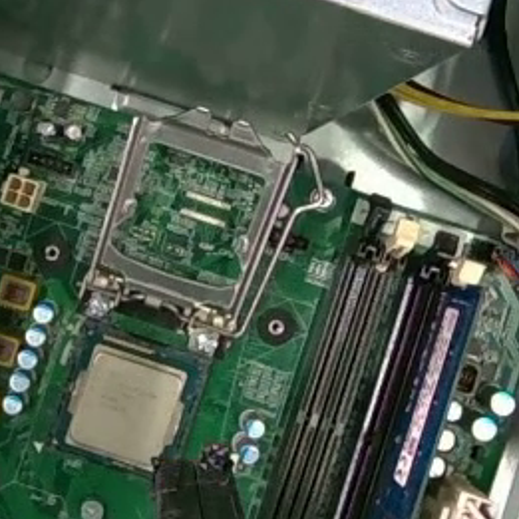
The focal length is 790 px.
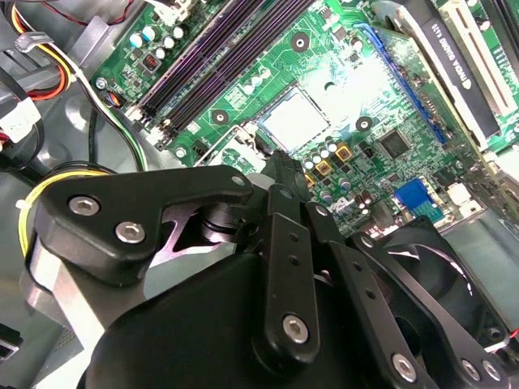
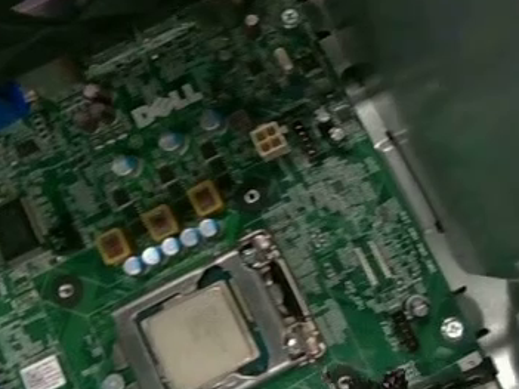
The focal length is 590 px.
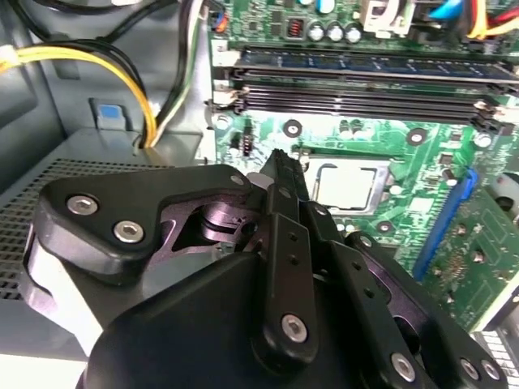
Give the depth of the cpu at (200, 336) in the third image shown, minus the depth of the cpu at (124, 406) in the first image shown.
-4.0 cm
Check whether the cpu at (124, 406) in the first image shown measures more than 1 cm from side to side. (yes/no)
yes
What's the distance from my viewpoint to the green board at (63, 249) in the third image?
20.8 cm
